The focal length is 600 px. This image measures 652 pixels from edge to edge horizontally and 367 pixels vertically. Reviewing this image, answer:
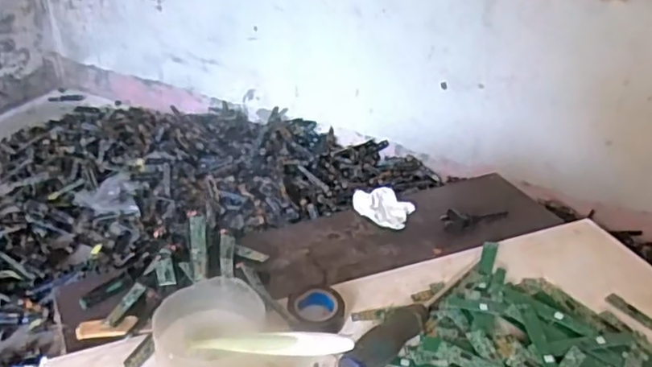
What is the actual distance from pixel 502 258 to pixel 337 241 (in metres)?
0.17

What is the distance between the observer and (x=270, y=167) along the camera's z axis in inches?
56.26

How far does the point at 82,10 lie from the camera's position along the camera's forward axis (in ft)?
5.44

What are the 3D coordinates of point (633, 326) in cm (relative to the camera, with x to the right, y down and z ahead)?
(28.3, 13.2, 55.7)

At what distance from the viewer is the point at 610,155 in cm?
125.5

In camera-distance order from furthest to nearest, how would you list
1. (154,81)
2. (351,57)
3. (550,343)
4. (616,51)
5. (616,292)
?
(154,81) > (351,57) > (616,51) > (616,292) > (550,343)

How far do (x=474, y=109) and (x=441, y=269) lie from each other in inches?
30.93

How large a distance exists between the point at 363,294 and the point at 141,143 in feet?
3.56

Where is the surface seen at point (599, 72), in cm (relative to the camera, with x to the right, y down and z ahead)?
(53.7, -21.8, 118.8)

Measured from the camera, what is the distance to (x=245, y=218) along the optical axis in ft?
4.23

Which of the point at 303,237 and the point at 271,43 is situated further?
the point at 271,43

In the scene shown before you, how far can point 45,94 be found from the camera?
5.824 ft

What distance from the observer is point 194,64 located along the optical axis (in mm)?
1605

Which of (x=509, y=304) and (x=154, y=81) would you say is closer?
(x=509, y=304)

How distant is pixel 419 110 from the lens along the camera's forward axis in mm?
1398

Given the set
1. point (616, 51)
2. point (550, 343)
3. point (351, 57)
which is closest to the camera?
point (550, 343)

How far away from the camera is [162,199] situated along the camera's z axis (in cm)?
138.8

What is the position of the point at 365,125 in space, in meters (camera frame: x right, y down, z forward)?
(0.096, -0.141, 1.483)

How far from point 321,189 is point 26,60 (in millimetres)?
948

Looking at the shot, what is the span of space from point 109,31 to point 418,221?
1289mm

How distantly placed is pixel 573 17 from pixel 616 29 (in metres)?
0.08

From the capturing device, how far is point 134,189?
1.40 meters

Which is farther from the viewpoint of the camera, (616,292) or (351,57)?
(351,57)
